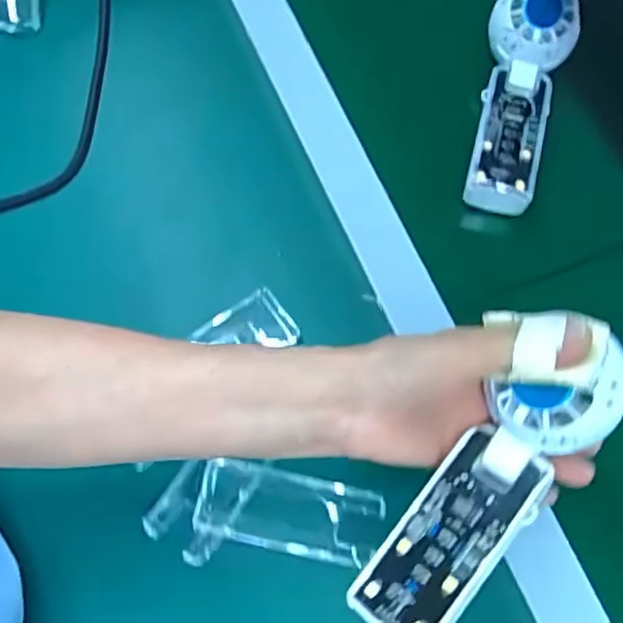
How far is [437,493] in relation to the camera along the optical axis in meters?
0.298

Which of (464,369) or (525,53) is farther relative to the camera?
(525,53)

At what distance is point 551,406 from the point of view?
0.269 meters

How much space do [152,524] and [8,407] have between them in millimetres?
142

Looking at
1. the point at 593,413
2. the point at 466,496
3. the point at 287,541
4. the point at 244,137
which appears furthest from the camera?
the point at 244,137

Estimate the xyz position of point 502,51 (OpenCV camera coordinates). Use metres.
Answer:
(0.138, -0.186, 0.465)

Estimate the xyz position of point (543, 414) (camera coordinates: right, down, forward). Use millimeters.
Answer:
(102, 45, 271)

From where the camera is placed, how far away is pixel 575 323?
0.252 metres

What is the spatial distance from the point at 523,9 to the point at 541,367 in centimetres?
31.6

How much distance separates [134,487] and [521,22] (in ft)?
1.355

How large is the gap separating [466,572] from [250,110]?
381 mm

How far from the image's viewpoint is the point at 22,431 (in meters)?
0.280

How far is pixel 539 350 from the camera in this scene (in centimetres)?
25.7

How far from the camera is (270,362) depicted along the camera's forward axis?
0.935 ft

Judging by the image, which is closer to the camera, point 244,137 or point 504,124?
point 504,124

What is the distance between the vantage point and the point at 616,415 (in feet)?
0.880

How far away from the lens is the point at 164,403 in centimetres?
28.1

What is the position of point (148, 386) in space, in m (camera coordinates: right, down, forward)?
(-0.072, 0.034, 0.282)

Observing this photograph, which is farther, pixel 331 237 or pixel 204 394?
pixel 331 237

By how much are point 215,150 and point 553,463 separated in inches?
14.19

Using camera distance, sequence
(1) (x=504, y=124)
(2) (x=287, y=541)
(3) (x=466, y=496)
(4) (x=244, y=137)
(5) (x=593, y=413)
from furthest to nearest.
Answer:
1. (4) (x=244, y=137)
2. (1) (x=504, y=124)
3. (2) (x=287, y=541)
4. (3) (x=466, y=496)
5. (5) (x=593, y=413)

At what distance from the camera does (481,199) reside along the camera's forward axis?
0.443 m

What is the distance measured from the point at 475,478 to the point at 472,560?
3.7cm
